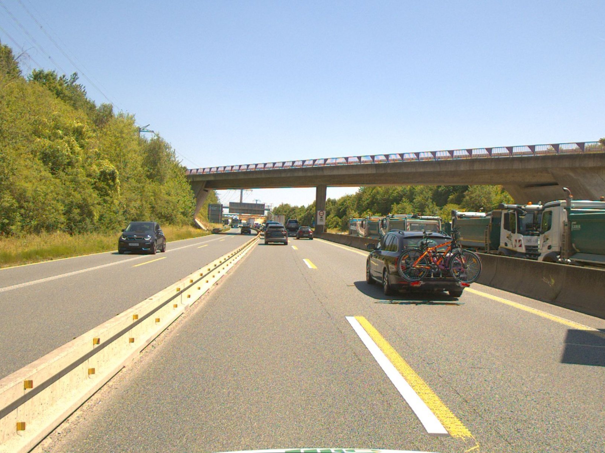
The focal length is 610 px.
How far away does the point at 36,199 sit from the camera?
31640mm

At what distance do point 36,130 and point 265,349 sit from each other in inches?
1519

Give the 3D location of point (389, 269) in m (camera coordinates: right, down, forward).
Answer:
(1.97, 0.93, 13.85)

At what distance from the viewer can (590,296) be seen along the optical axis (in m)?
12.0

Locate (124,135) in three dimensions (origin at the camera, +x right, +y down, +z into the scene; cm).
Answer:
(-1702, -828, 5821)

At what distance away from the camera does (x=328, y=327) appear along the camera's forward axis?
9.25m

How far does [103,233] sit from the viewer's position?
4056cm

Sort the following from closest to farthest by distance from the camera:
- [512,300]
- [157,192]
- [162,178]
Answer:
1. [512,300]
2. [157,192]
3. [162,178]

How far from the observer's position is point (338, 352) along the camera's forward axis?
739cm

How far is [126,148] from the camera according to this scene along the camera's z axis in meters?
58.4

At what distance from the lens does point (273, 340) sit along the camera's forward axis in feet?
26.8

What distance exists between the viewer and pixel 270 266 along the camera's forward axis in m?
22.9

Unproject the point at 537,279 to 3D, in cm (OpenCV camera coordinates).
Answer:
(559, 120, 1454)

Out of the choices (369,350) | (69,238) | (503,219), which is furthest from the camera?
(69,238)

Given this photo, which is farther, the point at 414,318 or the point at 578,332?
the point at 414,318

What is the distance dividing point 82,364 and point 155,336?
270 cm

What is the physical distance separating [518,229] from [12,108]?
3036 centimetres

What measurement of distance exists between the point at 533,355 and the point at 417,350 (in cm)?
139

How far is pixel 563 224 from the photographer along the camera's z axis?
70.2ft

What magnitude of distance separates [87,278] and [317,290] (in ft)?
22.0

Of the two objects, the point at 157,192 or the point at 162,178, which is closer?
the point at 157,192

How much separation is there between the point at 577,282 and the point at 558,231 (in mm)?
9592

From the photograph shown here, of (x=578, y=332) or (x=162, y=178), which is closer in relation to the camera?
(x=578, y=332)
